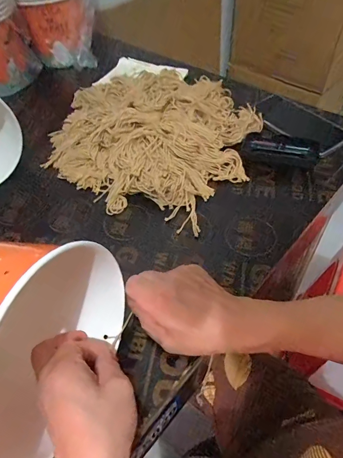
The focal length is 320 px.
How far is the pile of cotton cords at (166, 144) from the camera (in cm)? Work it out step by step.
Endpoints: (59, 129), (249, 179)
True size: about 32.3 cm
Size in pixels = sqrt((249 - 59)^2 + (179 - 129)^2) = 196 px
Distance from the camera = focal length * true size / size in pixels = 320 * 32.3 / 196 = 52.7 cm
